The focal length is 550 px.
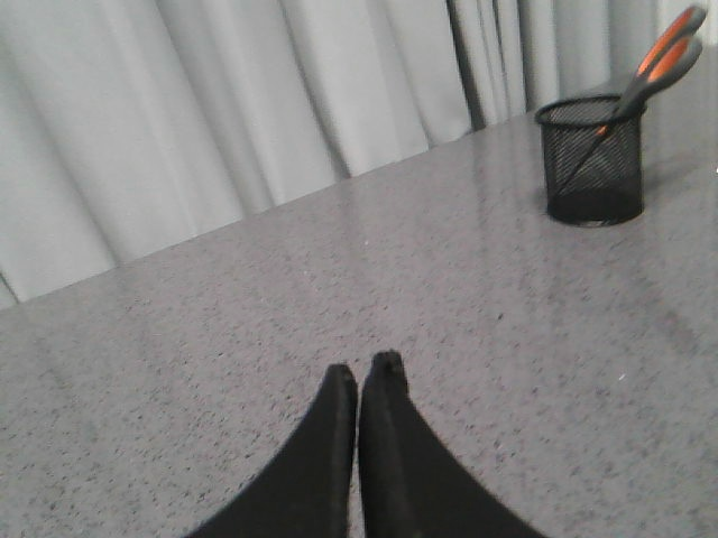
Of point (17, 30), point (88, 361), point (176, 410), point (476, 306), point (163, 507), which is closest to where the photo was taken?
point (163, 507)

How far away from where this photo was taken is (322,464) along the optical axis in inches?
2.99

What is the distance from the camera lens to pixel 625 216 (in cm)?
47.1

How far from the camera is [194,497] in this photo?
302mm

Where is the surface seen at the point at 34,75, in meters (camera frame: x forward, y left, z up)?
(0.529, 0.308, 0.162)

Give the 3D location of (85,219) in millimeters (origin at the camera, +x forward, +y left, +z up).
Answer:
(580, 285, 29)

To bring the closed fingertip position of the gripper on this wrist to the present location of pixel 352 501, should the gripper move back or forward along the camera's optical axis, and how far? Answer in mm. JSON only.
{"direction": "back", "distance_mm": 18}

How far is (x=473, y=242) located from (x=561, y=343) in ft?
0.532

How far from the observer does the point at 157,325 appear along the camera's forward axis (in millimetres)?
482

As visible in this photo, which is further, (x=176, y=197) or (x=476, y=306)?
(x=176, y=197)

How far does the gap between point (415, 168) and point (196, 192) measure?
270 millimetres

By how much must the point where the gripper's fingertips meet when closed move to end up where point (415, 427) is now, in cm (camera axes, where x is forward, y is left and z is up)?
(-3.0, -0.9, 0.5)

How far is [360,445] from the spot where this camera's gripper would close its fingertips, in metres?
0.015

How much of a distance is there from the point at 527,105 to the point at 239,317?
0.618 m

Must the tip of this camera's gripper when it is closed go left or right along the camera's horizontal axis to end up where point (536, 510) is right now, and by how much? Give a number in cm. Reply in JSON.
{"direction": "right", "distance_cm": 8.1}

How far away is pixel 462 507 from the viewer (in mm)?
67

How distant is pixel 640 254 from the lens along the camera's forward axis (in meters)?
0.423

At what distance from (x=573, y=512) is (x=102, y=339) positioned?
1.300 ft

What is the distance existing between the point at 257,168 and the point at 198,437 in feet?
1.235

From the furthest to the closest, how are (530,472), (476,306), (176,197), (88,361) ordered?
(176,197)
(88,361)
(476,306)
(530,472)

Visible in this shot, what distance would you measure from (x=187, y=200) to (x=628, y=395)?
1.543 ft

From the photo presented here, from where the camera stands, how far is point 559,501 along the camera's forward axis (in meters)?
0.254

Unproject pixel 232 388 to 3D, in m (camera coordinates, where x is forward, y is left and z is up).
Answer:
(0.381, 0.087, -0.097)

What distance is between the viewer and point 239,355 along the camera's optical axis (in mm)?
414

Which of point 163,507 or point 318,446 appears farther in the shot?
point 163,507

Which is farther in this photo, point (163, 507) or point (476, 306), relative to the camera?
point (476, 306)

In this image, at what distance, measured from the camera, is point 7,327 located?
0.538 metres
